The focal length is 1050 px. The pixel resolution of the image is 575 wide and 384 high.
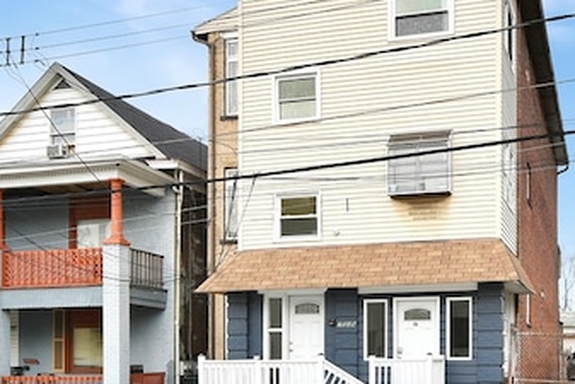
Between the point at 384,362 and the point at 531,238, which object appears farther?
the point at 531,238

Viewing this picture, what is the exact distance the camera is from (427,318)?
68.7ft

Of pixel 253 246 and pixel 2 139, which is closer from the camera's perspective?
pixel 253 246

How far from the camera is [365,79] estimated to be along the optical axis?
21800 mm

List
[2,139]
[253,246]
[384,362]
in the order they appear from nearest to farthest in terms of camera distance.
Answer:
[384,362] → [253,246] → [2,139]

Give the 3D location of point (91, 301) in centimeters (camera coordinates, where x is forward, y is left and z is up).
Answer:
(2410, 438, -245)

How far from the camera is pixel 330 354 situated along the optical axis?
21.5 metres

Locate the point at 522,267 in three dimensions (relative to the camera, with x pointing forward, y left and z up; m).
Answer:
(24.03, -5.43, -1.74)

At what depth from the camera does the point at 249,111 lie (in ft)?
75.1

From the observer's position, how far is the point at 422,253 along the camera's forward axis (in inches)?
810

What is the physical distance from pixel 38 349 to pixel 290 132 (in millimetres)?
9345

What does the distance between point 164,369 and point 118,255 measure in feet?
10.9

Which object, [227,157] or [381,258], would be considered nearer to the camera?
[381,258]

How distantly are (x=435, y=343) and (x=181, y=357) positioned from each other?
746 cm

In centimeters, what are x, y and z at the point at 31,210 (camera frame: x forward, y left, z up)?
(2730, 644, -47)

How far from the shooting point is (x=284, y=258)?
21819mm

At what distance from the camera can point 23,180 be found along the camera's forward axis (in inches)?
975

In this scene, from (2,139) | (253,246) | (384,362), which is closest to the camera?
(384,362)

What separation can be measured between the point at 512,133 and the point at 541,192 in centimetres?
880

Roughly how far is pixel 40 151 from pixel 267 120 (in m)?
6.96

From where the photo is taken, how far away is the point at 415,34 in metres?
21.4

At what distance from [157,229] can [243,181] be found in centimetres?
358

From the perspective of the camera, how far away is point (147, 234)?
25.8 metres
